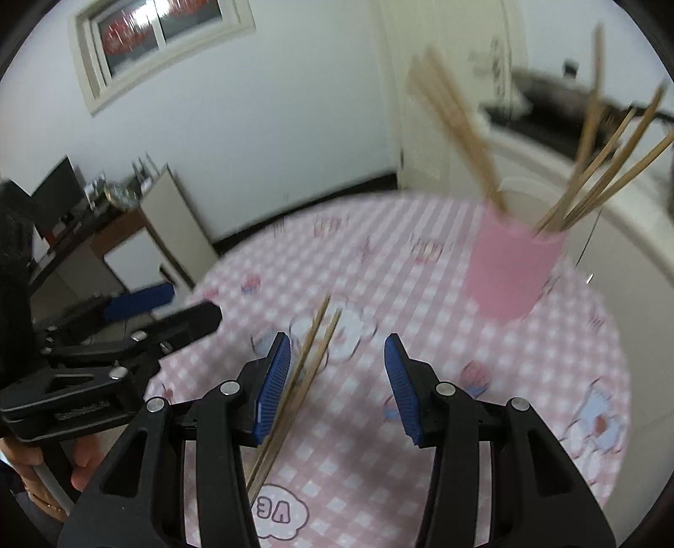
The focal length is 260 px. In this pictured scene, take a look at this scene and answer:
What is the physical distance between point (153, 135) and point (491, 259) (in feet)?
5.098

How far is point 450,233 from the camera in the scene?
30.8 centimetres

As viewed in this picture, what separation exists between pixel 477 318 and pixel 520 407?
0.580ft

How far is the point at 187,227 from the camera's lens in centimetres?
117.1

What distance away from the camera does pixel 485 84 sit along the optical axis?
670mm

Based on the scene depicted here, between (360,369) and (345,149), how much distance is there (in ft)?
5.027

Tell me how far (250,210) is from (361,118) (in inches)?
35.15

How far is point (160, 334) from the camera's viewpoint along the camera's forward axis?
0.094 m

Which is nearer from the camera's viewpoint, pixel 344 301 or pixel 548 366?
pixel 548 366

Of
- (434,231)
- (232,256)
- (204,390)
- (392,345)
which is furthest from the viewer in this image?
(232,256)

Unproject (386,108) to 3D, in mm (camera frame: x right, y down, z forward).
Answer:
(319, -1041, 1369)

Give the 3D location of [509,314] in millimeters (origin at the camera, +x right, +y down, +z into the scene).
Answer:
(162, 37, 202)

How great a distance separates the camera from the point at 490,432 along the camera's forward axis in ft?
0.199

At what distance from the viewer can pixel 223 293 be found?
31.7cm

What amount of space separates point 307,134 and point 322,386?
4.799ft

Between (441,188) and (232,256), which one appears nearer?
(232,256)

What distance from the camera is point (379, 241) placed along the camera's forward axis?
0.324m

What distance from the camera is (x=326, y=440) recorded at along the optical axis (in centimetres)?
17.6

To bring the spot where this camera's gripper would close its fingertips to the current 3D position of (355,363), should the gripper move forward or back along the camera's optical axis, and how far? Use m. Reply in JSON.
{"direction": "forward", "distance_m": 0.091}

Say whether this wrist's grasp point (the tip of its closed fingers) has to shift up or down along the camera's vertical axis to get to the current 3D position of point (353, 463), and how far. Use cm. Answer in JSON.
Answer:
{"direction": "down", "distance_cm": 10.5}

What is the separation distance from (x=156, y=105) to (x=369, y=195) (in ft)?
4.862

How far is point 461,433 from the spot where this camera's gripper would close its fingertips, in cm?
8.1

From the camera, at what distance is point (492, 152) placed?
0.391 m

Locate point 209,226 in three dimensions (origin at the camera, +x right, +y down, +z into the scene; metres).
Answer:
(-0.786, -0.307, 1.477)

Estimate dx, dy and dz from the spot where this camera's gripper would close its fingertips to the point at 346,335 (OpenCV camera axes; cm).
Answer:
(0.9, 2.0, 11.2)

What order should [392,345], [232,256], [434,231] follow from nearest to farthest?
[392,345] → [434,231] → [232,256]

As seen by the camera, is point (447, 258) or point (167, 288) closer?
point (167, 288)
